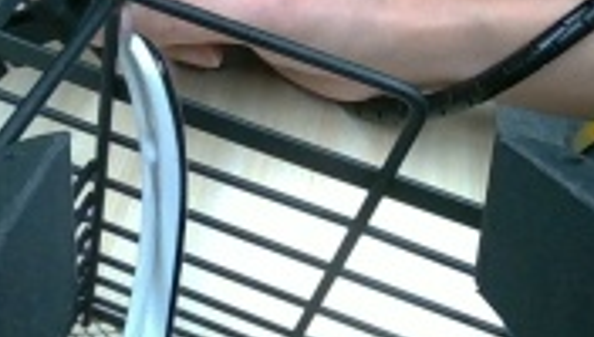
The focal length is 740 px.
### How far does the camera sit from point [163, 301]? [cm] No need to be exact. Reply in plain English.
The distance between the lens and point [163, 301] is 11 centimetres.

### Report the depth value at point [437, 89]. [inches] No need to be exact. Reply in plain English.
From where the picture was taken, point [437, 89] is about 12 inches away.

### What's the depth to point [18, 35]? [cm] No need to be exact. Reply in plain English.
From where the picture was taken, point [18, 35] is about 21 centimetres away.

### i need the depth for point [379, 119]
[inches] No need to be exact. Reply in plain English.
Point [379, 119] has a depth from the camera of 13 inches.

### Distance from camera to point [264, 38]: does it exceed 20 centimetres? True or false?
false

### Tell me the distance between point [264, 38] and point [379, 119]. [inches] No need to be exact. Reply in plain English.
The distance from point [264, 38] to point [379, 119] is 8 inches.

